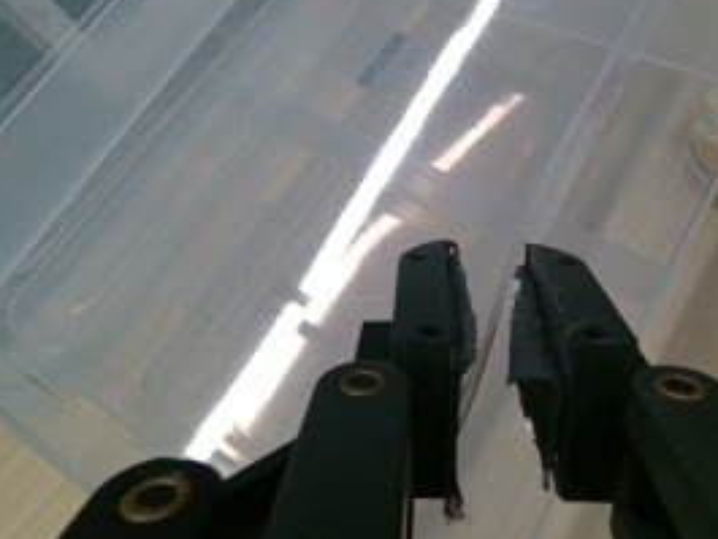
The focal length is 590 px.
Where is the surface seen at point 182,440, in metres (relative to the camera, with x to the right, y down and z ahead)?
(-0.075, 0.074, 0.267)

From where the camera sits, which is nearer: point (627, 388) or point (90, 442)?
point (627, 388)

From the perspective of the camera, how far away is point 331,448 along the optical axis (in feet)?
0.207

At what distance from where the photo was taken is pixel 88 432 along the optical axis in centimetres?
27.9

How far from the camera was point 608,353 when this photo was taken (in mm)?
74

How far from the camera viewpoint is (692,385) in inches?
2.69

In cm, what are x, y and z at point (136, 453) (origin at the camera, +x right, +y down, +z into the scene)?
(-9.5, 8.0, 26.9)

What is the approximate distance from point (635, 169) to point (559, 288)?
0.229 m

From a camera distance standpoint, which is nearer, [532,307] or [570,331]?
[570,331]

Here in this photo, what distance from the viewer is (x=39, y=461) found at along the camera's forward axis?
1.110 feet

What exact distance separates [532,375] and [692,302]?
9.00 inches

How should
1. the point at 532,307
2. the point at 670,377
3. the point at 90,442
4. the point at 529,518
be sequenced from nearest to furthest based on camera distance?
the point at 670,377 → the point at 532,307 → the point at 529,518 → the point at 90,442

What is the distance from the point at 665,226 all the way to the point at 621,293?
42mm

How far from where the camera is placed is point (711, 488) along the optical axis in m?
0.053

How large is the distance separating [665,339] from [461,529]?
0.129 metres

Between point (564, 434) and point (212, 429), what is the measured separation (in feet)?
0.701

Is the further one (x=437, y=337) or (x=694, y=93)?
(x=694, y=93)

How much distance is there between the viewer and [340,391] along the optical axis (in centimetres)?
7.3

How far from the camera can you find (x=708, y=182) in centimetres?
26.4

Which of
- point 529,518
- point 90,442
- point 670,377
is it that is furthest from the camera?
point 90,442

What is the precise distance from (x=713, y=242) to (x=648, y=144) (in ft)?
0.196

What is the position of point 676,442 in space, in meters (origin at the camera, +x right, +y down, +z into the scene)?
(0.034, 0.019, 0.059)

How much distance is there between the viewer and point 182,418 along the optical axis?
10.66 inches
